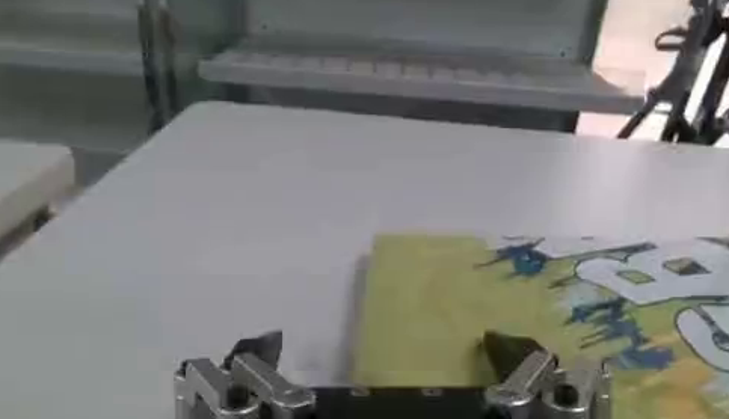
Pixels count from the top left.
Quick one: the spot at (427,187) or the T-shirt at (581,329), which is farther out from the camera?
spot at (427,187)
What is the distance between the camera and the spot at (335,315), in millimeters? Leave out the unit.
260
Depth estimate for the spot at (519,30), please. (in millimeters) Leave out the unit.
1308
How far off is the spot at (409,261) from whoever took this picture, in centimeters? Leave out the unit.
30.2
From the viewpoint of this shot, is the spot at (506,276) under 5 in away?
no
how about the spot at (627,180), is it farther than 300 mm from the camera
yes
